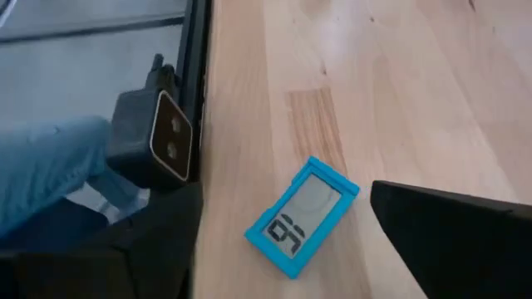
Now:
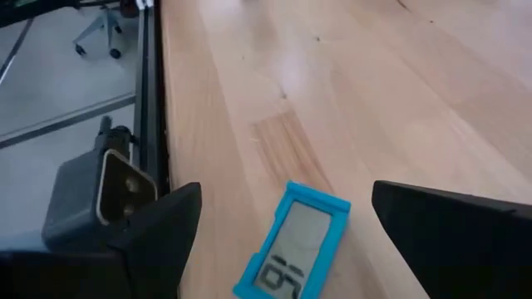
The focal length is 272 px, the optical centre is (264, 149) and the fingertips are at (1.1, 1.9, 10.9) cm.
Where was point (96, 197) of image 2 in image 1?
[149, 133]
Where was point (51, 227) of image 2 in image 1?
[112, 147]
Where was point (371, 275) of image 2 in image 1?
[359, 249]
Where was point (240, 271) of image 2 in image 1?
[253, 220]
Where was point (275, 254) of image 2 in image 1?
[284, 213]
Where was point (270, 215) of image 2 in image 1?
[288, 180]
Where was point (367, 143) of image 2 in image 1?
[389, 137]
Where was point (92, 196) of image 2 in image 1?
[147, 131]
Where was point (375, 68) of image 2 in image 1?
[420, 66]
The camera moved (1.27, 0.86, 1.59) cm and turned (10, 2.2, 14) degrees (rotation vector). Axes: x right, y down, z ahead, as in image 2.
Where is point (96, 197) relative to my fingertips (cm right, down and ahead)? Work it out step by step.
In image 1: (149, 133)
Lens distortion: small
With the camera's turn undone = (149, 133) rotated by (-10, -2.2, -14) degrees = (140, 211)
Shift in x = 140 - 96 = 44 px
Pixels from centre = 140 - 264 = -124 px
Depth = (focal length × move right - pixels from centre × move ahead) / shift = (272 × 1.27 - (-124) × 1.59) / 44 = (345.44 - (-197.16)) / 44 = 542.6 / 44 = 12.3 cm
Right of the camera = (x - centre x) × depth / focal length = (96 - 264) × 12.3 / 272 = -7.6 cm
Down from the camera = (y - centre y) × depth / focal length = (197 - 149) × 12.3 / 272 = 2.2 cm
From the fingertips = (right, down, depth) - fingertips = (-7.6, 2.2, 12.3) - (1.1, 1.9, 10.9) = (-8.7, 0.3, 1.4) cm
Would closing now pinch that exact spot? no
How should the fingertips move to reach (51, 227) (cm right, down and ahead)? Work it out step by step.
In image 1: (112, 147)
Lens distortion: small
With the camera's turn undone = (112, 147) rotated by (-10, -2.2, -14) degrees = (104, 235)
Shift in x = 104 - 51 = 53 px
Pixels from centre = 104 - 264 = -160 px
Depth = (focal length × move right - pixels from centre × move ahead) / shift = (272 × 1.27 - (-160) × 1.59) / 53 = (345.44 - (-254.4)) / 53 = 599.84 / 53 = 11.3 cm
Right of the camera ≈ -9.0 cm
Down from the camera ≈ 3.3 cm
From the fingertips = (right, down, depth) - fingertips = (-9.0, 3.3, 11.3) - (1.1, 1.9, 10.9) = (-10.1, 1.4, 0.4) cm
Would closing now pinch that exact spot? no
